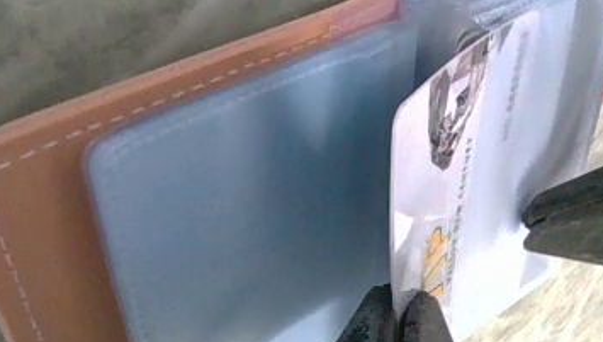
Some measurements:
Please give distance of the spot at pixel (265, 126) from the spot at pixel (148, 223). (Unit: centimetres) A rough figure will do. 2 centimetres
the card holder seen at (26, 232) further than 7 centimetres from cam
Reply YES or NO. YES
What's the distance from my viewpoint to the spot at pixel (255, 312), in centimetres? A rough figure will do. 13 centimetres
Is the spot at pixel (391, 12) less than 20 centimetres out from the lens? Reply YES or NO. YES
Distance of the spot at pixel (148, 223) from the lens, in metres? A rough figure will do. 0.11 metres
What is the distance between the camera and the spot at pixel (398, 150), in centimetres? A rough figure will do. 12 centimetres
